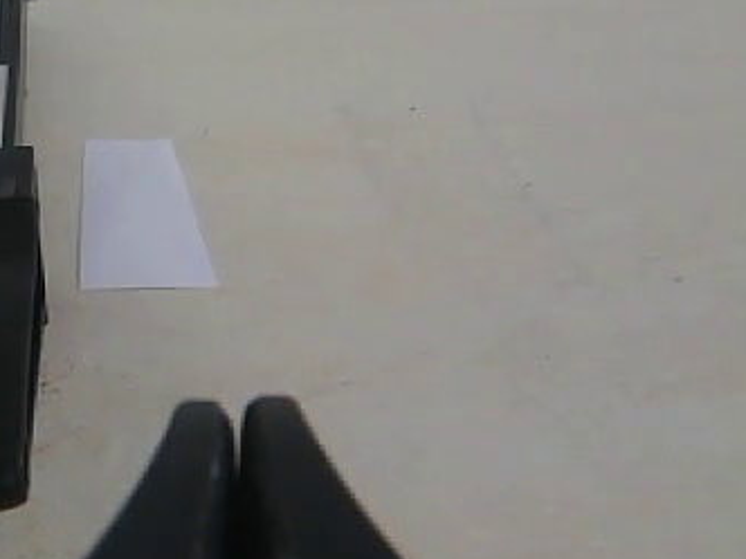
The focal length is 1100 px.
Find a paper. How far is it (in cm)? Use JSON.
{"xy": [144, 241], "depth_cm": 42.0}
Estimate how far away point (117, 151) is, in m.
0.470
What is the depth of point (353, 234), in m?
0.422
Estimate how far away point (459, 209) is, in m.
0.434
